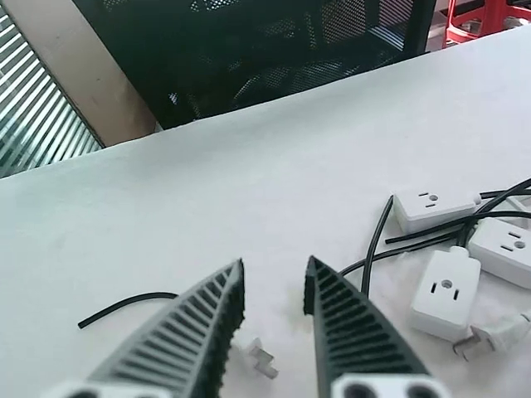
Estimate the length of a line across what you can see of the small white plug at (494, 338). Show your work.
Real size ≈ 1.4 cm
Opposite edges: (490, 323), (498, 351)
Apparent size = √((498 − 490)² + (351 − 323)²) = 29 px
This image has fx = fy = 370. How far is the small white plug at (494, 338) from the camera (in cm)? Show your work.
Distance from the camera = focal length × real size ÷ apparent size = 370 × 1.4 ÷ 29 = 17.9 cm
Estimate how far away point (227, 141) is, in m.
0.432
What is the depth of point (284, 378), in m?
0.221
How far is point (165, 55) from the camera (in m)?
0.547
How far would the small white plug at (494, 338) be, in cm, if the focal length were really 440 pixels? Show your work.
Distance from the camera = focal length × real size ÷ apparent size = 440 × 1.4 ÷ 29 = 21.2 cm
